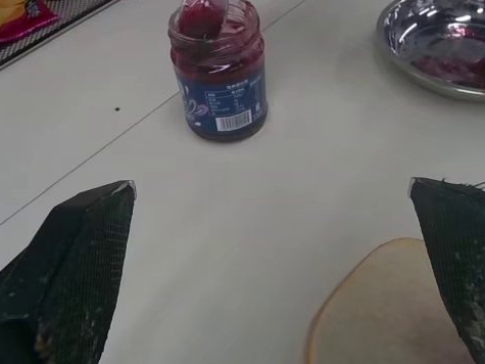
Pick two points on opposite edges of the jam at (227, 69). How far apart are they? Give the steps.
Real size: about 5.3 cm
Edge pixels: (177, 80), (263, 62)
Apparent size = sqrt((263 - 177)^2 + (80 - 62)^2) = 88 px
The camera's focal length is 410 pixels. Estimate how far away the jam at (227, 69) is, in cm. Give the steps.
Distance = focal length * real size / apparent size = 410 * 5.3 / 88 = 24.7 cm
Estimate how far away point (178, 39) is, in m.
0.226
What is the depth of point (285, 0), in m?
0.389
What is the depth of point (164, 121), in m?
0.299
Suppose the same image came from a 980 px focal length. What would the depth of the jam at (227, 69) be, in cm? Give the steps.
Distance = focal length * real size / apparent size = 980 * 5.3 / 88 = 59.0 cm
